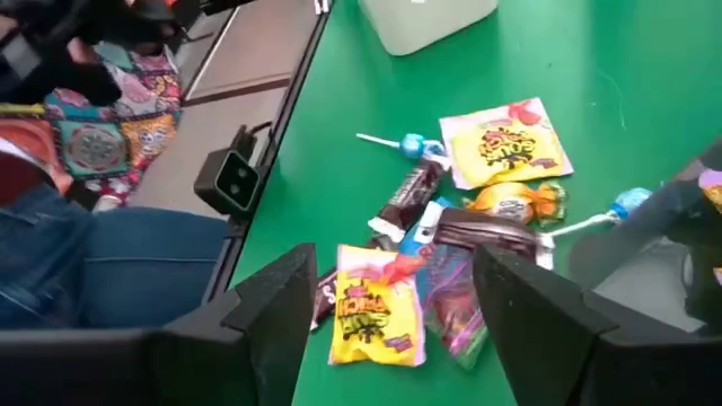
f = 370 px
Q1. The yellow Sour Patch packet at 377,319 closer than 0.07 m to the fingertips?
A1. no

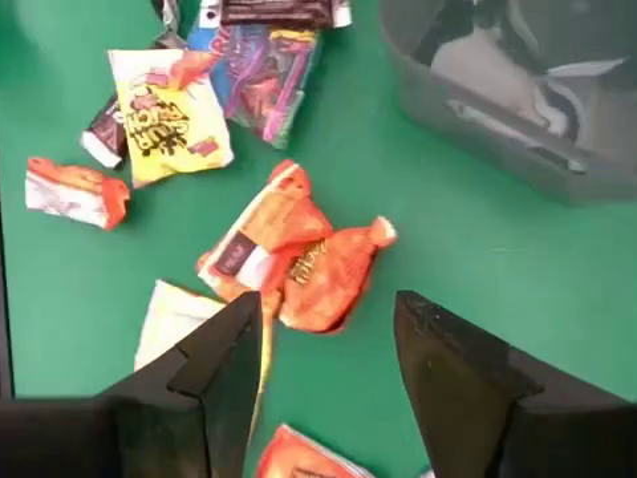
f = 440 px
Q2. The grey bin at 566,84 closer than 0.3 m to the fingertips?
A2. yes

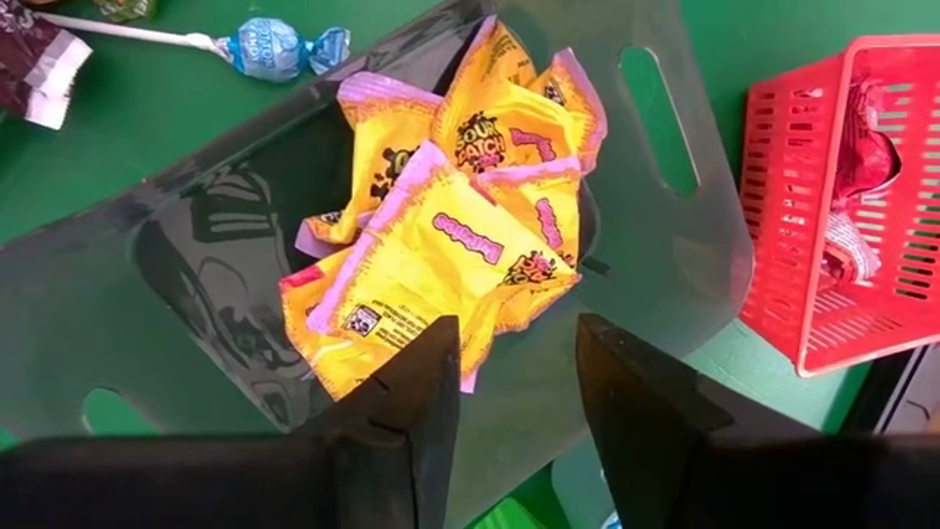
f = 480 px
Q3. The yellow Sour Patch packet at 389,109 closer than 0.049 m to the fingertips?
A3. no

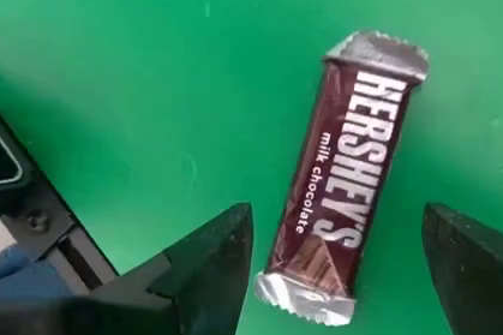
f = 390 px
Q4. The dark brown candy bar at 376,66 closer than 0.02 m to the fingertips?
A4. no

